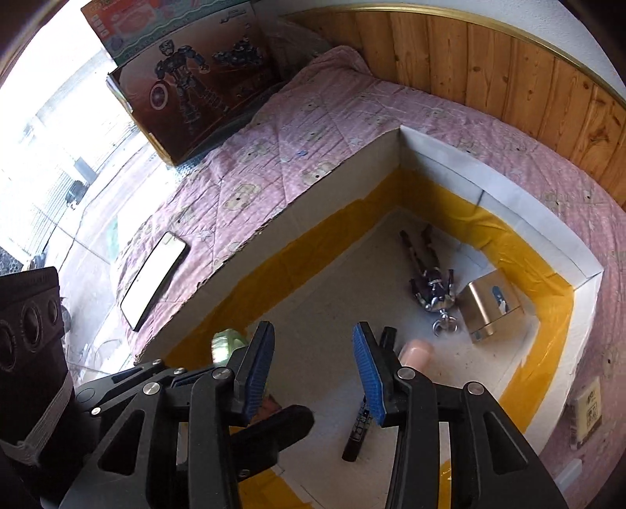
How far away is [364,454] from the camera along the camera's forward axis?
0.170 metres

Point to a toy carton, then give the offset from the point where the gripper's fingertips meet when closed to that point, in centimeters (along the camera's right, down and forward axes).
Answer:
[192,86], offset (-30.7, -49.0, 29.8)

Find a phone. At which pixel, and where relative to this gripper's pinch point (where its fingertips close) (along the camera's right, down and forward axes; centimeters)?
[155, 280], offset (-26.2, -1.2, 20.8)

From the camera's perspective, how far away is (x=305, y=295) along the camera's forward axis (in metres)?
0.260

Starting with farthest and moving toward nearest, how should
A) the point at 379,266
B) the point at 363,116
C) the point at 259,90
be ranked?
the point at 259,90
the point at 363,116
the point at 379,266

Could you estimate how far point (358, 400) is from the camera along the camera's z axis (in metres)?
0.198

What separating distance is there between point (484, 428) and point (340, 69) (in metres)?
0.698

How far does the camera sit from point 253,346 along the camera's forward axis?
0.097 meters

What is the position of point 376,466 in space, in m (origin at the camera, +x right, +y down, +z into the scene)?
(0.060, 0.188, 0.161)

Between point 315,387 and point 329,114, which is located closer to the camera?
point 315,387

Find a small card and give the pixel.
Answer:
[587, 411]

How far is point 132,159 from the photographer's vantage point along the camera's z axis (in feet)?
9.434

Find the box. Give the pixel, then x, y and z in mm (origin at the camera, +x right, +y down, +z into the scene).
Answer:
[505,219], at (163, -39, 153)

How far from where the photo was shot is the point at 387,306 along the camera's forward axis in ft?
0.765

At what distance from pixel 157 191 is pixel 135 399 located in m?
0.586

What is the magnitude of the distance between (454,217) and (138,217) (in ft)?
2.028

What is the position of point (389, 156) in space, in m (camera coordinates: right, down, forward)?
(0.071, -0.101, 0.198)

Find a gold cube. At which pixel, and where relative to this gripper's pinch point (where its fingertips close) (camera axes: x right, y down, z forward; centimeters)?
(491, 307), offset (15.1, 0.0, 3.2)

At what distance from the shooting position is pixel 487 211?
16.6cm

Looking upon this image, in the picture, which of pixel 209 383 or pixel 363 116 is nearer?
pixel 209 383

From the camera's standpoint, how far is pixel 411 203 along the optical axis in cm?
25.1

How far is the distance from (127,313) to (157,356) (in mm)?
265
